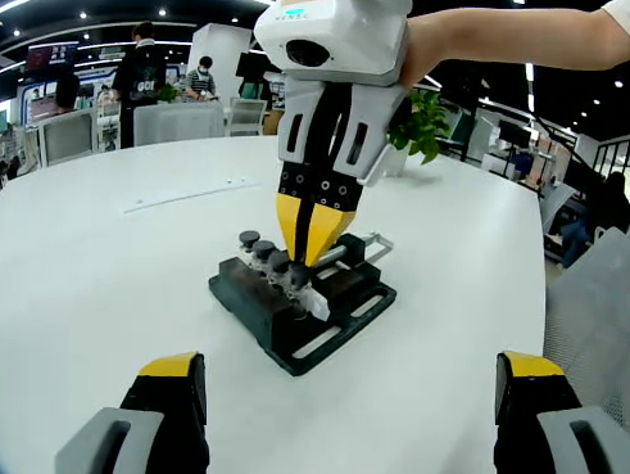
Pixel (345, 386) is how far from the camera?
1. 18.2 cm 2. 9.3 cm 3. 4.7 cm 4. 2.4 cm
1
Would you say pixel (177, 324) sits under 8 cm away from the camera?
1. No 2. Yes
1
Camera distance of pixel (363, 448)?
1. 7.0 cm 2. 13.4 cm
2
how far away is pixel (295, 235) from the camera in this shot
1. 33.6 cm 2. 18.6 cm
2
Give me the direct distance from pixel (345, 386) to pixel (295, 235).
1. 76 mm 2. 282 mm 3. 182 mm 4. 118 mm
4
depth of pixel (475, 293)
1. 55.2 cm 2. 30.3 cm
2
